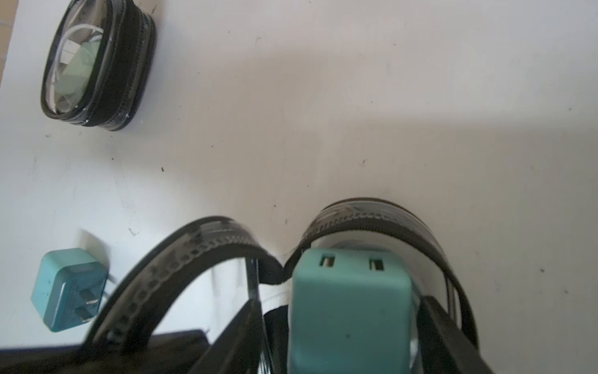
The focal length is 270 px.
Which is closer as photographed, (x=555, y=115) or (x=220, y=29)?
(x=555, y=115)

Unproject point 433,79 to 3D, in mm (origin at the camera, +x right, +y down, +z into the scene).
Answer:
(63, -47, 115)

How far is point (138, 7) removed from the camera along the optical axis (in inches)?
8.79

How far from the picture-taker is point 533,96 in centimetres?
9.5

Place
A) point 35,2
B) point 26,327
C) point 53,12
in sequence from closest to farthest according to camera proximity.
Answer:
point 26,327 → point 53,12 → point 35,2

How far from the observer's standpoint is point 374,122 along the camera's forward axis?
0.422ft

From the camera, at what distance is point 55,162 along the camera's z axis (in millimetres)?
295

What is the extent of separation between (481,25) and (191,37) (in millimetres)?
193

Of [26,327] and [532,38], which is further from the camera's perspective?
[26,327]

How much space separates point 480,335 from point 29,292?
37.2cm

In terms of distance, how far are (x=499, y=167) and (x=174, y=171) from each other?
0.197m

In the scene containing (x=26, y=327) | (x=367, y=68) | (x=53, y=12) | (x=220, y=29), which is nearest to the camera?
(x=367, y=68)

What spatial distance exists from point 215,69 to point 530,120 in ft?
0.602

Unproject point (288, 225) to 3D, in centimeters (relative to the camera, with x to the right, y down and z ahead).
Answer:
(-0.4, 1.9, 15.2)

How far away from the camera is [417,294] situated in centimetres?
10.7

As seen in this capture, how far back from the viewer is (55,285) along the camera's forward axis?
0.729 ft

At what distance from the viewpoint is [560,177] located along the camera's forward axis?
9.0cm

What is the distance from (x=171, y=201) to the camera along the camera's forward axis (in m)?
0.203

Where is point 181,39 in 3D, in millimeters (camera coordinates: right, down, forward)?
(-89, -107, 212)

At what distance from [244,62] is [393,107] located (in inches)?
4.09

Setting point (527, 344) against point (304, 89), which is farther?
point (304, 89)

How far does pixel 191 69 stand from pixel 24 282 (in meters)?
0.260

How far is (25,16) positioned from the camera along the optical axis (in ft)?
1.264
